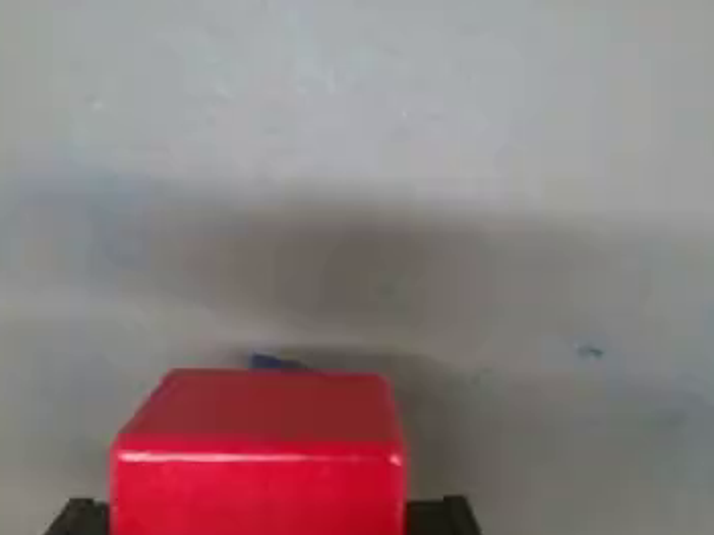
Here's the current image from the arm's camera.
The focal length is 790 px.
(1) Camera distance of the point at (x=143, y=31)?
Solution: I'd say 8.6 inches.
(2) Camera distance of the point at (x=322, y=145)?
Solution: I'd say 8.7 inches.
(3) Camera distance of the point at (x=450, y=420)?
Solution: I'd say 9.1 inches.
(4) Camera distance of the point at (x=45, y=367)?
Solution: I'd say 9.0 inches.
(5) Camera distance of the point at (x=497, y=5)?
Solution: I'd say 8.6 inches.
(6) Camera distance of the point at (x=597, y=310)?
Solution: I'd say 9.0 inches.
